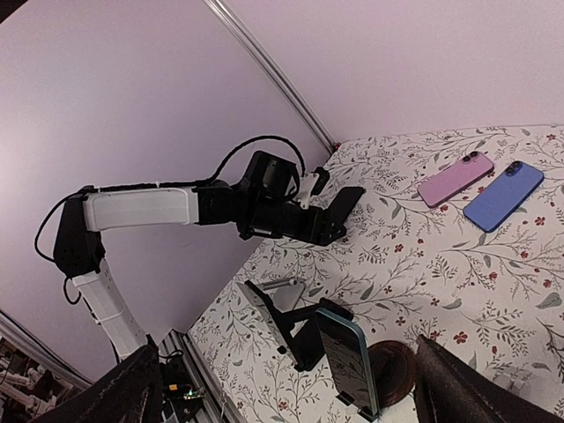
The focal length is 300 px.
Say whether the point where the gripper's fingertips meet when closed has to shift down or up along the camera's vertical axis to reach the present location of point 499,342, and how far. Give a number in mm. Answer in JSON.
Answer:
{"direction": "down", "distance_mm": 100}

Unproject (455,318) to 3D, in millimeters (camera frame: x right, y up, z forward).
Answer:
(219, -139, 322)

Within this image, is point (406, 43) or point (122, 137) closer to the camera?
point (406, 43)

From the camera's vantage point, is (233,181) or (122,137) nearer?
(122,137)

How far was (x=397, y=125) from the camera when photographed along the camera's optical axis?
2.292ft

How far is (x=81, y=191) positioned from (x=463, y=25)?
2.284 feet

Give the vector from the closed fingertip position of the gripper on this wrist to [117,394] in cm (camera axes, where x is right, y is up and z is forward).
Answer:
(-4.8, 0.0, -2.9)

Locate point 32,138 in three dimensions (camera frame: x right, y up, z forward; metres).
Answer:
(-0.597, 0.169, 0.525)

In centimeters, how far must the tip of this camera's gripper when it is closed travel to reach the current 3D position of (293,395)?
37.5

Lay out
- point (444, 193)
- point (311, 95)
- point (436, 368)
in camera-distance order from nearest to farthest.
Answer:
point (436, 368), point (444, 193), point (311, 95)

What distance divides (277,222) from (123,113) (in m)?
0.483

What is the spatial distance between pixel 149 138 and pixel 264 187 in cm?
39.9

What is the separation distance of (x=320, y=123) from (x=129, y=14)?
0.649m

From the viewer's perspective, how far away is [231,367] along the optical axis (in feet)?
1.680

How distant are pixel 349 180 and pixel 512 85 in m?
0.438

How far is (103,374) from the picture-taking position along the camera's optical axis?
650 mm

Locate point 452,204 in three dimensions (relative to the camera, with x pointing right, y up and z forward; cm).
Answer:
(28.6, 0.8, 45.2)

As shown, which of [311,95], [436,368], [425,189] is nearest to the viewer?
[436,368]

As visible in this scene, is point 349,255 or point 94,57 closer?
point 349,255

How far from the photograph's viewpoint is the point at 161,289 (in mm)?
732

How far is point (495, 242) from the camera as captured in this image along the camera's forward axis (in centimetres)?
34.9

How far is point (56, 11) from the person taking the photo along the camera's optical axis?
1.626 ft

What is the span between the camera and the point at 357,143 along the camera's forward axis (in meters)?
0.834

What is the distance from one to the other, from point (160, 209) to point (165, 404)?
1.456 ft

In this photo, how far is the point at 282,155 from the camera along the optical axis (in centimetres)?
88.0

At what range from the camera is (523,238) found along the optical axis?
32.0 cm

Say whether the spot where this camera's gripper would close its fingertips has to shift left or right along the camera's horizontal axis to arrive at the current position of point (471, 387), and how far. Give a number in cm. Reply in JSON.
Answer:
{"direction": "right", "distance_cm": 4.8}
